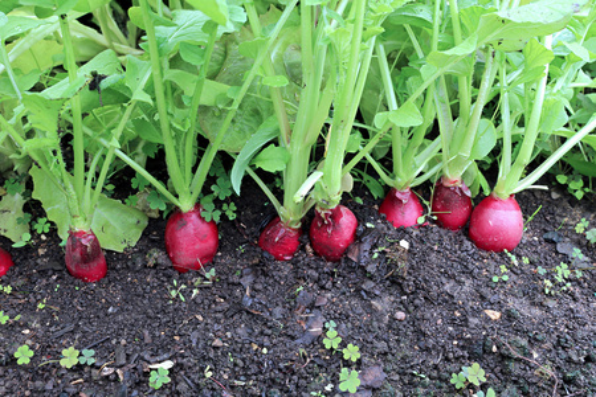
Estimate the distance from the camera to the red radish at (191, 240). Report lengths in m. Roughly is fine. Return JSON.

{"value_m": 0.41}

How far does the green stem at (76, 111) sit from the small green seedling at (468, 376), in m? Roughly is fine. Return JSON.

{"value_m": 0.23}

Determine whether the green leaf at (105, 215) or the green stem at (76, 111) is closer to the camera. Return JSON.

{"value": "green stem"}

Estimate the camera's range to the small green seedling at (468, 376). Report lengths in m. Roughly is fine. Return JSON.

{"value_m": 0.36}

For this image, is the spot at (346, 43) less than 0.8m away from the camera? Return JSON.

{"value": true}

How far off is the spot at (262, 205) from whoever took this picture, in m? Roughly is fine. Return JSON.

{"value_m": 0.45}

How far away does the spot at (566, 267) sit from the point where this was shot, in m? Roughly is fine. Return JSON.

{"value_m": 0.43}

Depth reading at the spot at (239, 258), in m? Roughly is fine. Return JSON.

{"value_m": 0.42}

